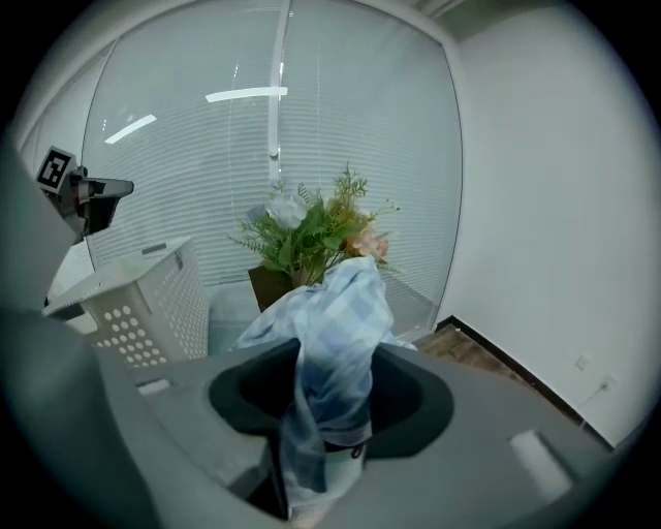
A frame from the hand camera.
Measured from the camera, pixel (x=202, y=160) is 42.2 cm away.
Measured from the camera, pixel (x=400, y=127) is 57.6 cm away.
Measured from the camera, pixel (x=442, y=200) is 78.6 cm away.
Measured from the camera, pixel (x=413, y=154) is 64.2 cm away.
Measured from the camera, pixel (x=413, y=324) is 108.5 cm away.
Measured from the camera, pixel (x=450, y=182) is 76.4 cm away.
